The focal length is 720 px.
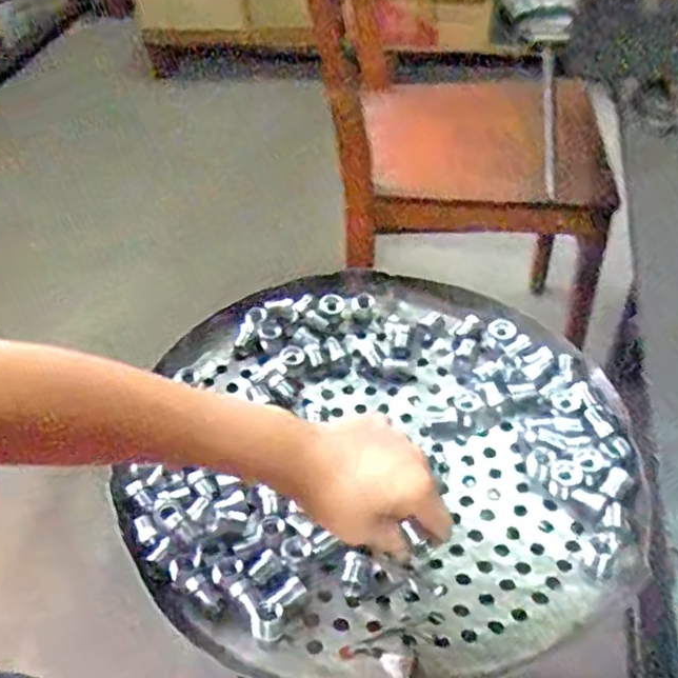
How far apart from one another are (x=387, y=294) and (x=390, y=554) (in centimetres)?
26.5

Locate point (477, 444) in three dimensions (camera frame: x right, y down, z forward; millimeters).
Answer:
(112, 86, 585)

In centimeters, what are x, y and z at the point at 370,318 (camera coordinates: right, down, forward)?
(2.9, -1.9, 68.0)

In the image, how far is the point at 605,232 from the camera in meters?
1.02

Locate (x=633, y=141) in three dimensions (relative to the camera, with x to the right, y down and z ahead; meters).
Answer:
(0.368, -0.247, 0.923)

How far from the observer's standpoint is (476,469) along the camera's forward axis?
56.8cm

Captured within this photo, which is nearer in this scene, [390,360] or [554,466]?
[554,466]

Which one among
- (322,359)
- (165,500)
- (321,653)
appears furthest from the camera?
(322,359)

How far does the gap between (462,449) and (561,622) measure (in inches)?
6.26

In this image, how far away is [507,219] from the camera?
105.4 centimetres

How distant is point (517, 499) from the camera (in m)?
0.55

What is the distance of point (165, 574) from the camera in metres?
0.47

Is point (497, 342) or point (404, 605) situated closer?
point (404, 605)

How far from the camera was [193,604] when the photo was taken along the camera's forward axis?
17.87 inches

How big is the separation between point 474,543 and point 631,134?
24.78 inches

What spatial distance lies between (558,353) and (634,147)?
443 millimetres

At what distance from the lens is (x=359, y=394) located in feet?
2.06

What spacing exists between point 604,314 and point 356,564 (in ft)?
2.26

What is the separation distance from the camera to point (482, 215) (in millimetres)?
1058

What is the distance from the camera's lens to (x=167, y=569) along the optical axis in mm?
470

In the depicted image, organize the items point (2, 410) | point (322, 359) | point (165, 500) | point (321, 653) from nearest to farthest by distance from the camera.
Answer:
point (2, 410)
point (321, 653)
point (165, 500)
point (322, 359)

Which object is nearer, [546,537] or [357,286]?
[546,537]

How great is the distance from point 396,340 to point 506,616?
0.871 feet
